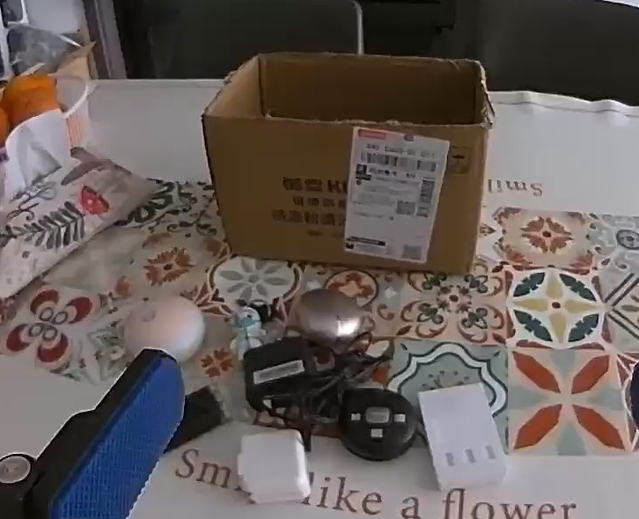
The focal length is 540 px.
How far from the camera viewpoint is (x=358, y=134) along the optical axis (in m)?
0.41

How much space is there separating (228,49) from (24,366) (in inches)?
26.12

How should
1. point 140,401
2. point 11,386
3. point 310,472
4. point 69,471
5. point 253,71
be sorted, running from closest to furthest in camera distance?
point 69,471
point 140,401
point 310,472
point 11,386
point 253,71

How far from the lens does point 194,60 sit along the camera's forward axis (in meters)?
0.93

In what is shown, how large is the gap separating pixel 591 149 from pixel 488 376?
39.4 centimetres

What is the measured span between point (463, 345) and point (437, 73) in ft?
0.87

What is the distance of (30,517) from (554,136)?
2.373 feet

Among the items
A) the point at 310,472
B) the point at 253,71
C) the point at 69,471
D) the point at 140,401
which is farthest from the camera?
the point at 253,71

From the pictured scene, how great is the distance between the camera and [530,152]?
640 millimetres

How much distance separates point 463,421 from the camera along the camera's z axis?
36.1 centimetres

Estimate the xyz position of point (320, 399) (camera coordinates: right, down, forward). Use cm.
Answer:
(-0.1, 9.9, 37.6)

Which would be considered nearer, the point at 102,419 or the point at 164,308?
the point at 102,419

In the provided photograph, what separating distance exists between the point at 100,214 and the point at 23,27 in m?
1.69

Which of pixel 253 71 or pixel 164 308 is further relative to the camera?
pixel 253 71

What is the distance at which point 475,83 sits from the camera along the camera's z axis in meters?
0.50

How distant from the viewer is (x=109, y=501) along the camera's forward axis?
8.4 cm

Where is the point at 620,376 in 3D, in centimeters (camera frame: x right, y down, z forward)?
(23.8, 10.1, 38.4)

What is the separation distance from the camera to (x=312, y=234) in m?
0.49

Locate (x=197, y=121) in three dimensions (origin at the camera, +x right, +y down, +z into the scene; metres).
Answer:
(-0.184, -0.198, 0.772)

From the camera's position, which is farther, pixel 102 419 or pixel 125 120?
pixel 125 120

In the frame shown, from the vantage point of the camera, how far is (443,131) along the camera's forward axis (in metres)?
0.39

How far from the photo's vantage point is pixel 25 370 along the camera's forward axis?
0.45m
